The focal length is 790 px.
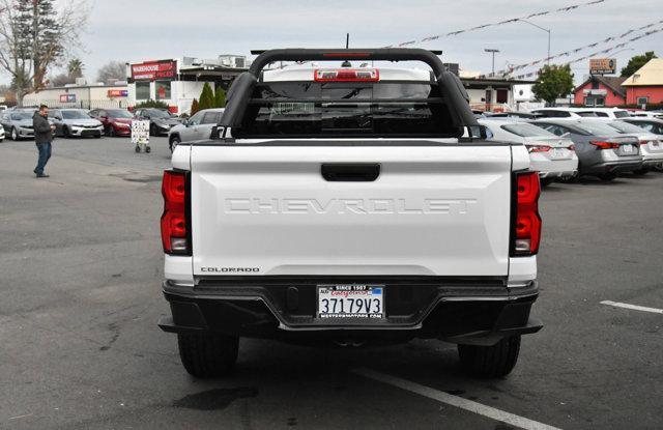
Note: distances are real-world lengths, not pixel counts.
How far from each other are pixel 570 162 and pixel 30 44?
199ft

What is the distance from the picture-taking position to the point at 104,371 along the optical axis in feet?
17.6

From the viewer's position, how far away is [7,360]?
5.61 meters

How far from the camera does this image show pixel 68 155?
90.5 feet

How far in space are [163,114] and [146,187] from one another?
2668 cm

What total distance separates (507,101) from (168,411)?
7835 cm

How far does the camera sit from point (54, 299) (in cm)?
740

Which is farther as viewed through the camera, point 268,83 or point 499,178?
point 268,83

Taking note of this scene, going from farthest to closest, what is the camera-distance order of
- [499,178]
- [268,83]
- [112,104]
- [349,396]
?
[112,104], [268,83], [349,396], [499,178]

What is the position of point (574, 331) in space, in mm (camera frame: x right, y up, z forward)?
(1945, -929, 6355)

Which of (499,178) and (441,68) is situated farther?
(441,68)

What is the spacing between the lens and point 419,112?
6.14 meters

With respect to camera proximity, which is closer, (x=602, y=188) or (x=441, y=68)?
(x=441, y=68)

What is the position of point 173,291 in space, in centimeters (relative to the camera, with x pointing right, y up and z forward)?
(-85, -41, 427)

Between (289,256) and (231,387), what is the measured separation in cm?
131

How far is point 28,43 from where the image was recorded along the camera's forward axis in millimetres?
67875

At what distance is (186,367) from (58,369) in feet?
3.19

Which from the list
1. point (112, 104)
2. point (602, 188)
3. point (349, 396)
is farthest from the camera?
point (112, 104)

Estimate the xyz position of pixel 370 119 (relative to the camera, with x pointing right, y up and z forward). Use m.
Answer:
(0.31, 0.75, 6.27)

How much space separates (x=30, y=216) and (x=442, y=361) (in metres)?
9.55

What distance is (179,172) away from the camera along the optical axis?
165 inches

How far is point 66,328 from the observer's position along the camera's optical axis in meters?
6.42

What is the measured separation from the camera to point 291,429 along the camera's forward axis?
172 inches
